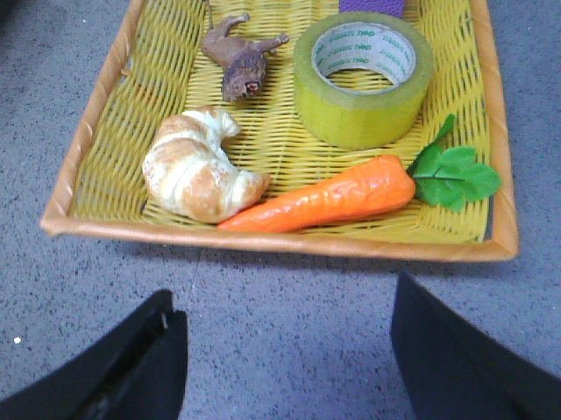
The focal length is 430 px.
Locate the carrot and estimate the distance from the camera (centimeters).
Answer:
[329,199], 30.0 centimeters

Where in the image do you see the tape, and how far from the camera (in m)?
(363, 79), 0.400 m

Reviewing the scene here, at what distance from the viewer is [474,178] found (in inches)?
11.21

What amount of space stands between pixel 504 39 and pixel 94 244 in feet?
1.389

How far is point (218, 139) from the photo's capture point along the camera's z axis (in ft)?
1.114

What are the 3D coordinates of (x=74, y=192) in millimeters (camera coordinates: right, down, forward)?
(-134, -5, 286)

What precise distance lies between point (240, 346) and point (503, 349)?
237 millimetres

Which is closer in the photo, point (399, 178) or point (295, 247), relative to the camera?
point (295, 247)

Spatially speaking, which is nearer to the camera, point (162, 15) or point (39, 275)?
point (39, 275)

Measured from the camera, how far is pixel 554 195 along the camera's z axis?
0.339m

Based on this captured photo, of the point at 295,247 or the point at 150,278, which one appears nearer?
the point at 295,247

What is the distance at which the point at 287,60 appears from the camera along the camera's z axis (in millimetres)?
417

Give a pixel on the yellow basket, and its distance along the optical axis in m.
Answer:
[263,241], 0.256 m

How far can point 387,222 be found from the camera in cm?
32.3

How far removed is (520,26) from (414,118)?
191 millimetres

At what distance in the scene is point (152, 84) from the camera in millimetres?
376

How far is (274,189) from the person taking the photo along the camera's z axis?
0.342 metres

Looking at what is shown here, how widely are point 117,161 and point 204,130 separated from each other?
69mm

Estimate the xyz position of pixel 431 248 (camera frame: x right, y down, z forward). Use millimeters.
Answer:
(91, 28, 256)

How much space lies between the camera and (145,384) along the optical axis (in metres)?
0.088
